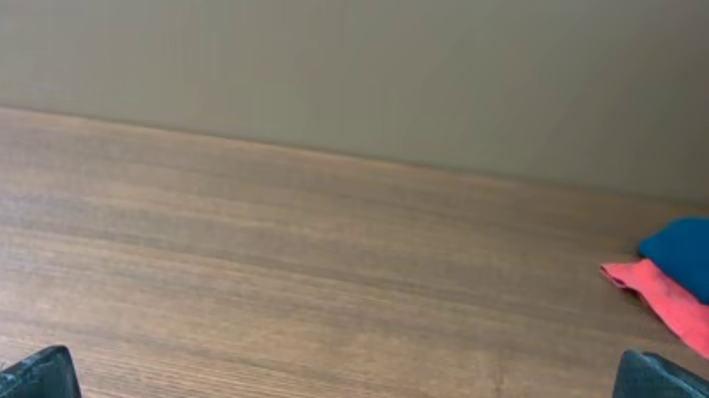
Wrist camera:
Q1. A person stands in front of the camera, facing it. Which of their hands, right or left, is nearer to the red garment @ x=706, y=326?
A1. Left

Q2. Would tapping the blue garment @ x=699, y=248 from the right move it closer to the middle of the image?
A2. Yes

Q3. To move the blue garment @ x=699, y=248 off the picture by the shortest route, should it be slid right or left?
A3. Right

